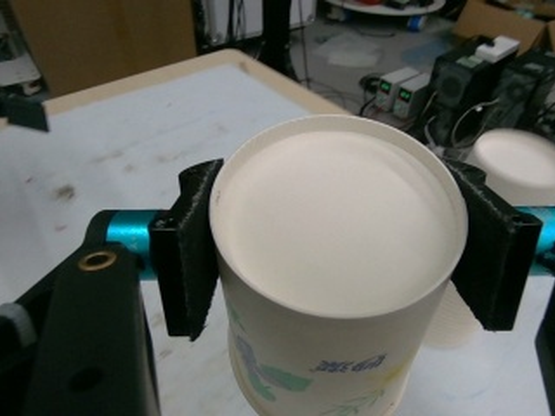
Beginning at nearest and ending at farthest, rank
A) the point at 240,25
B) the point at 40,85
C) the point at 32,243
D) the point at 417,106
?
the point at 32,243, the point at 240,25, the point at 417,106, the point at 40,85

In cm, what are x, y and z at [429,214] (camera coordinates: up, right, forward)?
(-0.1, 3.5, 8.5)

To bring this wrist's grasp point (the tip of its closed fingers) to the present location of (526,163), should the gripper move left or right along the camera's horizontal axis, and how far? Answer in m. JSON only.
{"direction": "right", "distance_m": 0.118}

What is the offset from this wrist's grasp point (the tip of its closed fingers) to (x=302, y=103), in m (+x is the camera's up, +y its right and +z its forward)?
(0.175, 0.026, 0.492)

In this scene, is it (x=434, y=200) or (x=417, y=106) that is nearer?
(x=434, y=200)

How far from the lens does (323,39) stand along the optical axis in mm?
2491

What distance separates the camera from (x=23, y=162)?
46.8 cm

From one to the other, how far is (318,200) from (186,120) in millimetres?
487

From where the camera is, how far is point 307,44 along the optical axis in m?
2.423

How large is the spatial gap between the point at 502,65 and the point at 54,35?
187.9 cm

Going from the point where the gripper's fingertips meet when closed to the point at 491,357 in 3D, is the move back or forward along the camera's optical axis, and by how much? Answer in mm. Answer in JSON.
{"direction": "forward", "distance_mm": 186}

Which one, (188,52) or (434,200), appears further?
(188,52)

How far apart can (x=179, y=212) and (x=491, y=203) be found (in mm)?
67

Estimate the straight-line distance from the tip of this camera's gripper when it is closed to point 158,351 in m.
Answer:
0.244

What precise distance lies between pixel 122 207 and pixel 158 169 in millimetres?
70

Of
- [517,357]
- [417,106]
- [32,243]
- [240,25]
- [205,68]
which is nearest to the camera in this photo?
[517,357]

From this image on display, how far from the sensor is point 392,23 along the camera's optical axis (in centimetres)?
274.4

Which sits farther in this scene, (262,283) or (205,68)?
(205,68)

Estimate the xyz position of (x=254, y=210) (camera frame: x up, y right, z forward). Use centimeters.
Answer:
(-0.1, -0.5, 8.9)

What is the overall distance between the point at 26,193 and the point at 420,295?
1.542 ft

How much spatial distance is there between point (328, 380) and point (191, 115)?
20.24 inches

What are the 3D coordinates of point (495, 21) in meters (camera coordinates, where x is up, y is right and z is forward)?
(1.116, 1.303, 2.168)

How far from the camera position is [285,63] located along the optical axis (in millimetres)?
1489

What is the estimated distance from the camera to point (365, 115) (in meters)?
1.793

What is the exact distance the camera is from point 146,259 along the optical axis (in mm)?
81

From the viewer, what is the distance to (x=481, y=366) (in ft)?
0.963

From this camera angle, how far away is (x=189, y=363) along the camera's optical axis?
0.972ft
